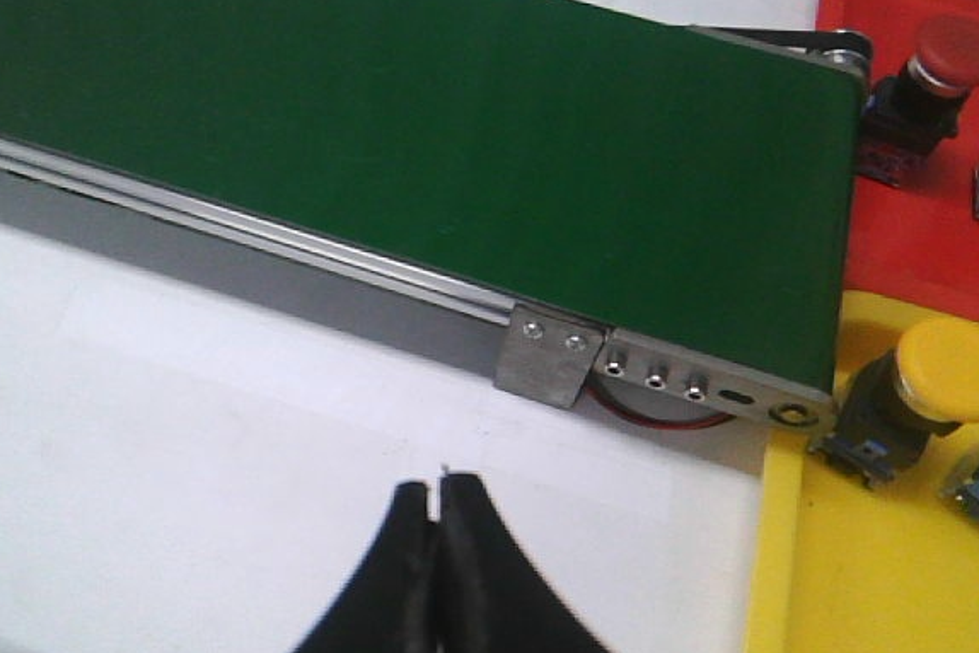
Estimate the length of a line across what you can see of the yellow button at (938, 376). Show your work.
Actual size ≈ 3.5 cm
Endpoints: (938, 317), (938, 420)
Size in the image = 420 − 317 = 103 px
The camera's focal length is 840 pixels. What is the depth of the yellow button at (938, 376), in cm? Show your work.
Distance = focal length × actual size / size in the image = 840 × 3.5 / 103 = 28.5 cm
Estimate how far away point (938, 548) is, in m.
0.327
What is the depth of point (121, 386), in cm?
34.3
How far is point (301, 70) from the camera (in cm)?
33.4
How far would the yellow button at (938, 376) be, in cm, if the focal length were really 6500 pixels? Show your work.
Distance = focal length × actual size / size in the image = 6500 × 3.5 / 103 = 220.9 cm
